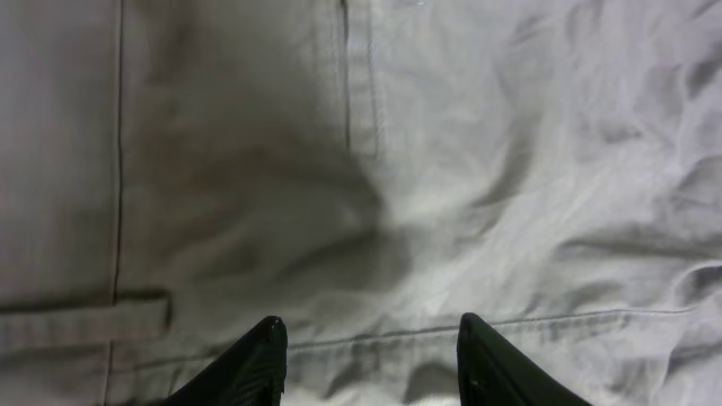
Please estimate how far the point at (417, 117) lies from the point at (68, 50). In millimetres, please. Looks like 128 millimetres.
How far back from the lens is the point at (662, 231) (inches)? Its depth is about 9.4 inches.
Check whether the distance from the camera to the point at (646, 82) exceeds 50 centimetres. no
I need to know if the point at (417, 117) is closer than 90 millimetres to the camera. no
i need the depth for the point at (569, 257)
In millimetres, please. Around 199 millimetres.
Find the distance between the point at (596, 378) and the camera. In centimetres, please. I'd say 19.9 centimetres.
